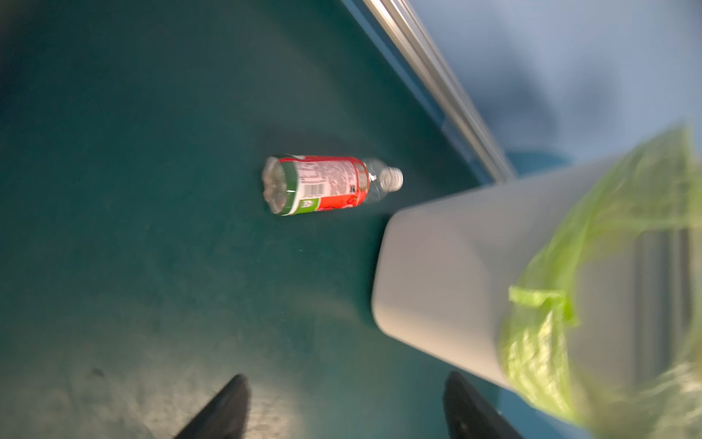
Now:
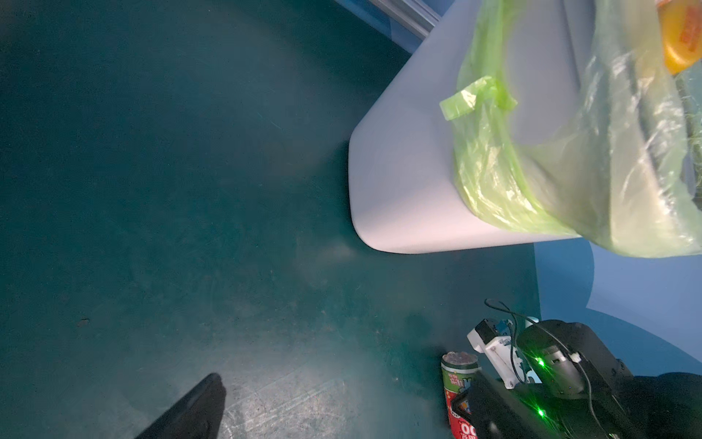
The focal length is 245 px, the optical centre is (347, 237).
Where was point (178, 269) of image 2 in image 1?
[200, 329]
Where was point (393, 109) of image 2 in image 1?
[445, 230]
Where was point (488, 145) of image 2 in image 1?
[544, 344]
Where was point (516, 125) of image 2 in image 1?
[574, 344]
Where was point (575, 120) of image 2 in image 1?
[635, 389]
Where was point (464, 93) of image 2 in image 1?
[535, 291]
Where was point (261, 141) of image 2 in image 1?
hidden
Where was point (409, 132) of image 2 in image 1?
[460, 267]
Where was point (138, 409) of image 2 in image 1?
out of view
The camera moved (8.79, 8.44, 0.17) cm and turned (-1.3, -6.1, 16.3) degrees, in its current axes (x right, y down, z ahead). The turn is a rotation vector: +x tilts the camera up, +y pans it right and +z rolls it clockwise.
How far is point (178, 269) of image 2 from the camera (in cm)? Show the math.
Same point in image 1: (200, 329)
Lens distortion: small
With the camera's turn undone = (200, 329) rotated by (1.3, 6.1, -16.3) degrees = (263, 350)
Shift in x = 263 − 178 = 85 px
Pixels from centre = 263 − 347 = -84 px
Depth = (focal length × move right − pixels from centre × move ahead) / shift = (245 × 8.79 − (-84) × 0.17) / 85 = (2153.55 − (-14.28)) / 85 = 2167.83 / 85 = 25.5 cm
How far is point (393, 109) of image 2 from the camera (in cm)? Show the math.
Same point in image 1: (445, 230)
Lens distortion: small, but non-square pixels can throw off triangulation
Estimated depth ≈ 27.6 cm
